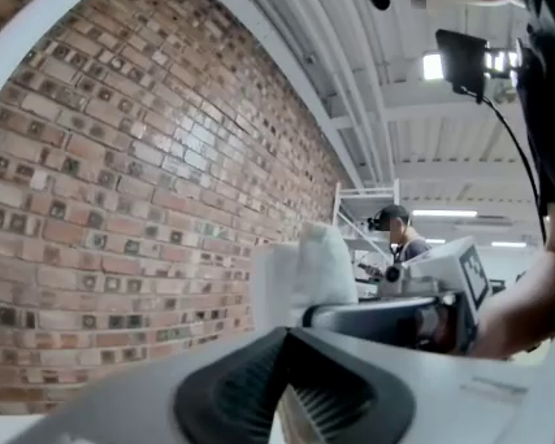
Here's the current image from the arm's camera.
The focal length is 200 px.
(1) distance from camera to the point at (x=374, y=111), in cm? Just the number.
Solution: 172
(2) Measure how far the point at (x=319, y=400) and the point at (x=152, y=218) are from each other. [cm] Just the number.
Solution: 69
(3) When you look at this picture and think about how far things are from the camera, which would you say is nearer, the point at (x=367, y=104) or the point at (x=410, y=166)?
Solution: point at (x=367, y=104)
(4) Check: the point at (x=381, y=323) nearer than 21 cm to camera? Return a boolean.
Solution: true
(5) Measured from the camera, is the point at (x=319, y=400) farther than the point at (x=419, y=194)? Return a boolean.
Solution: false
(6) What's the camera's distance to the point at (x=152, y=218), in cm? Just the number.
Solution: 59
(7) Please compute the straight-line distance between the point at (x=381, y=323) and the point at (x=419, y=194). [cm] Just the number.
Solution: 410
